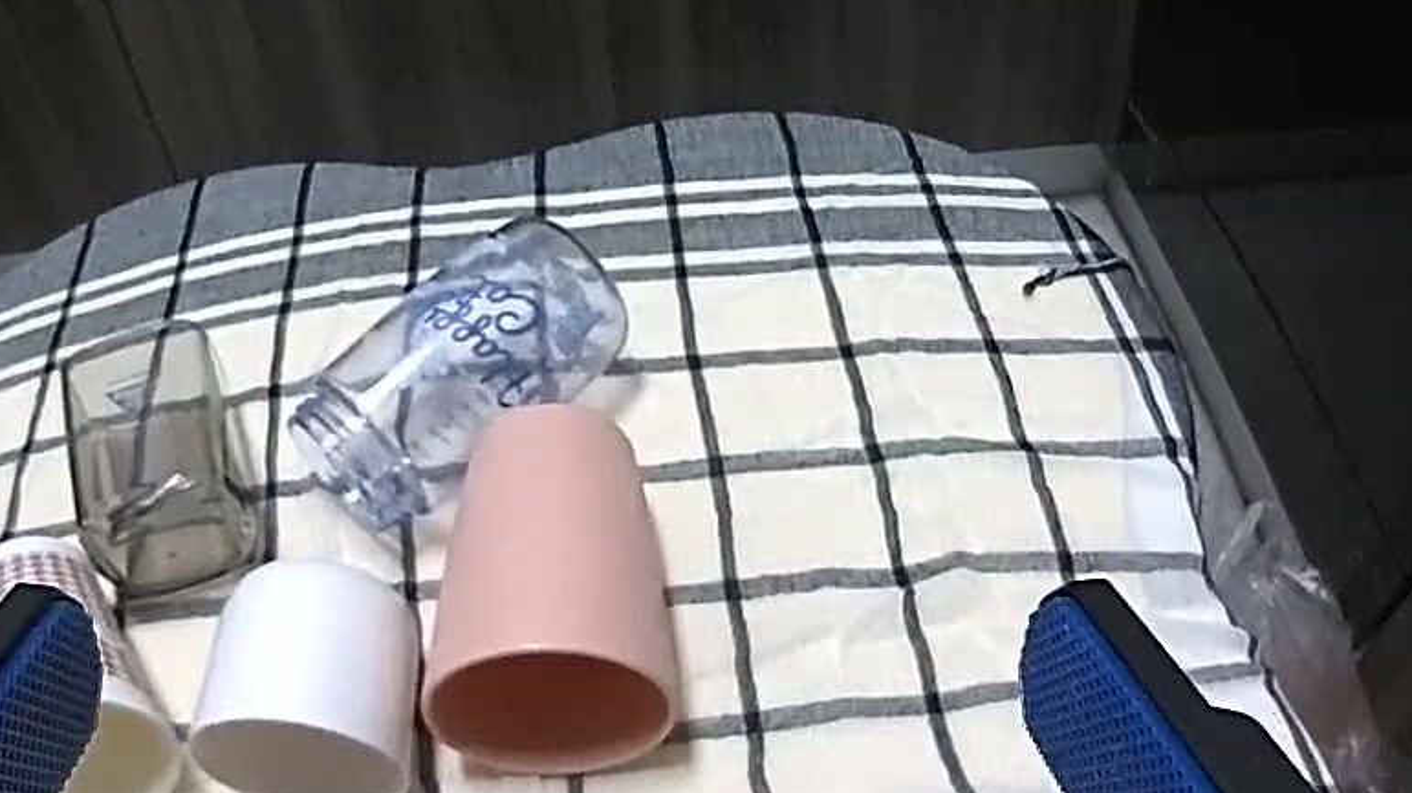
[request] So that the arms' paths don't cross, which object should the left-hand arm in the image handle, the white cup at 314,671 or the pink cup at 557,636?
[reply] The white cup
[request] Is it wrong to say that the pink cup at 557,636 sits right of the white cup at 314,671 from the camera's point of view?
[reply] No
